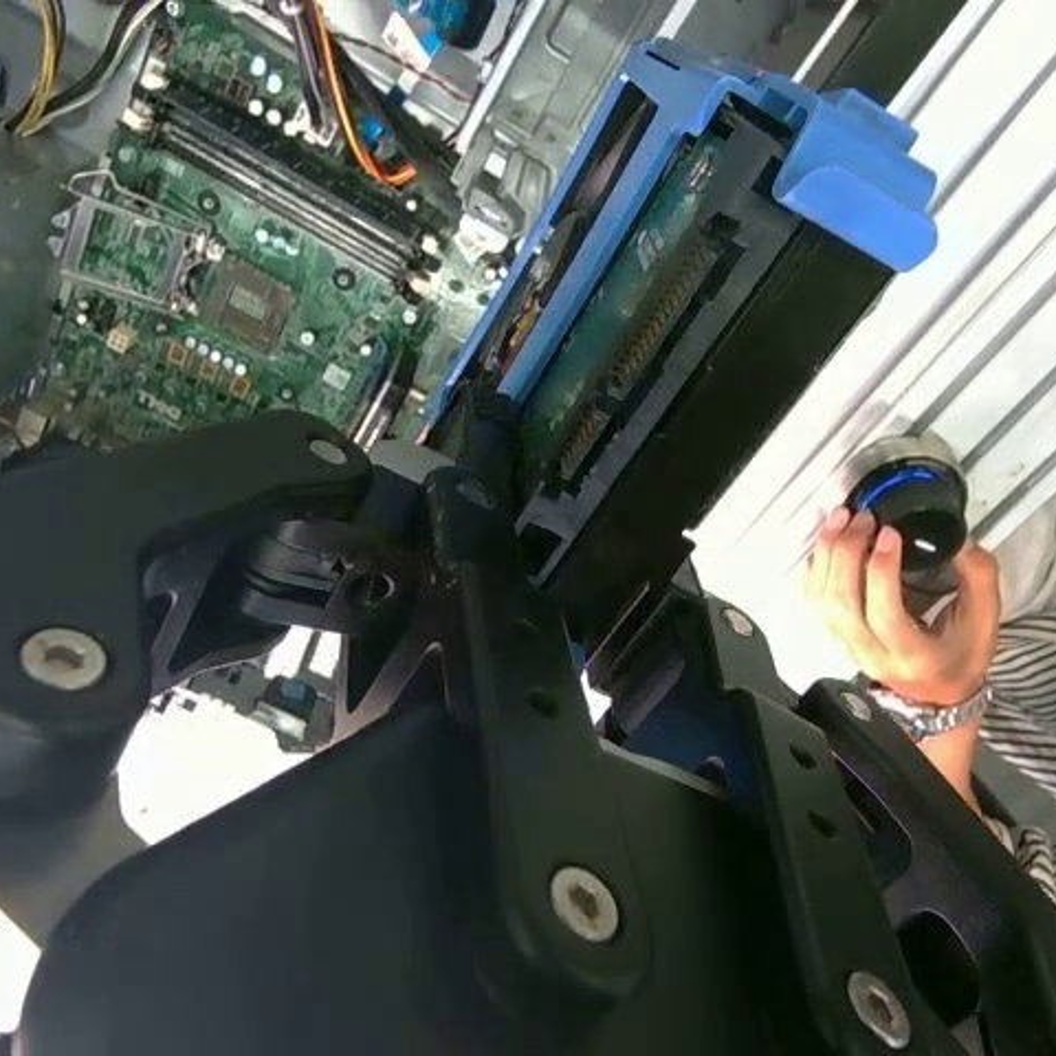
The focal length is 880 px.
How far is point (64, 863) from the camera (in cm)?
6.4
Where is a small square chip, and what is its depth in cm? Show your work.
Pixel: (249, 306)
Opposite edges: (214, 286), (284, 321)
Apparent span = √((284 − 214)² + (321 − 286)²) = 78 px
Actual span ≈ 4.0 cm
Depth = focal length × actual span / apparent span = 880 × 4.0 / 78 = 45.1 cm
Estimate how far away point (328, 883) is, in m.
0.064
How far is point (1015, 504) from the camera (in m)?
0.514
